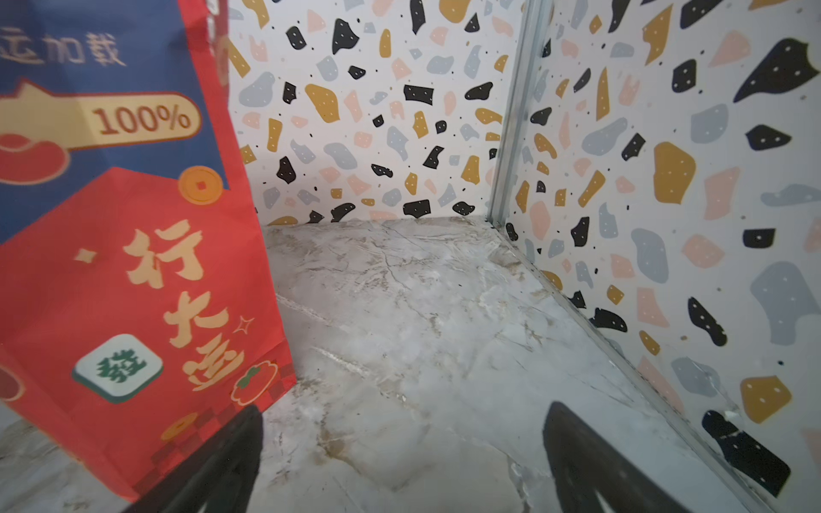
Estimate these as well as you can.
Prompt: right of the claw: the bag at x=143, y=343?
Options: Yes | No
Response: No

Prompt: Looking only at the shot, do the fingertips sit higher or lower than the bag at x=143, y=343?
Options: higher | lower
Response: lower

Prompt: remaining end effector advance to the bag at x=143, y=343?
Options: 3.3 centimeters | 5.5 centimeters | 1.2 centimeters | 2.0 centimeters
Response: 5.5 centimeters

